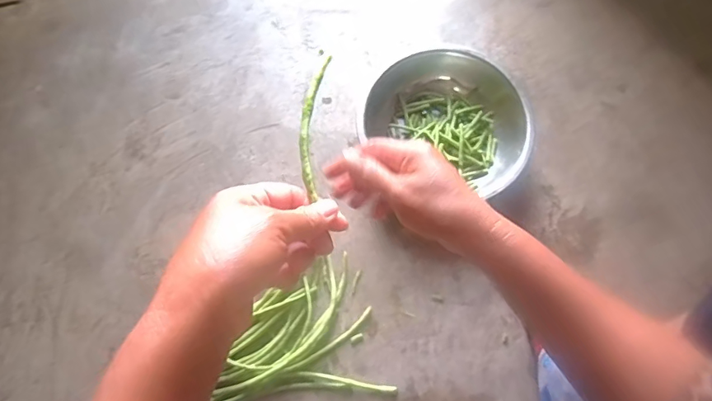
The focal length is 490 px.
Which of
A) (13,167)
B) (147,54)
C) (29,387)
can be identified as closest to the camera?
(29,387)

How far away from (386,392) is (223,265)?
49.8 cm

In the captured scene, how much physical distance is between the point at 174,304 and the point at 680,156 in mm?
834

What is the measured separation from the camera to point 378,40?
86.5 cm

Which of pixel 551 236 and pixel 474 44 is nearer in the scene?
pixel 551 236

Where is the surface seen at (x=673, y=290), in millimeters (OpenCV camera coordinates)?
(464, 131, 711)

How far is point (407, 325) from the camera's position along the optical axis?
70.0 centimetres

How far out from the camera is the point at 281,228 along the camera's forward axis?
27.3 cm

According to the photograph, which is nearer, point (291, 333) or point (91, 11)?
point (291, 333)

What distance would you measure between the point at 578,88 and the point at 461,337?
46.5 cm

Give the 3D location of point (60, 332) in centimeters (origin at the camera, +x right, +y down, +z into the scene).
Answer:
(-42.1, 18.8, 69.3)

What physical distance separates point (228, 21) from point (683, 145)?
0.800 metres

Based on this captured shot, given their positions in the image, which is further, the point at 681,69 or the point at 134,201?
the point at 681,69

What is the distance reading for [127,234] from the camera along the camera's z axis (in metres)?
0.730

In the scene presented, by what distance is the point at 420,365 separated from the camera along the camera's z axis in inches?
27.06

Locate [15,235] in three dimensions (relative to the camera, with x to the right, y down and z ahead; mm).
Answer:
(-519, 53, 741)

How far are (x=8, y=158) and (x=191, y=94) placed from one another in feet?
0.995

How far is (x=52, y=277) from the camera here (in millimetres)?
720

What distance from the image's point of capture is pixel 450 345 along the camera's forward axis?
695mm

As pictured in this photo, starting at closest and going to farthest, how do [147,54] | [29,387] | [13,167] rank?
[29,387] < [13,167] < [147,54]

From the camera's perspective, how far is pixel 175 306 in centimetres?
23.1

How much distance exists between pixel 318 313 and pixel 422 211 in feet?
1.286

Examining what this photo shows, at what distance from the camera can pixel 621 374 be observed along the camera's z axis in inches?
13.17
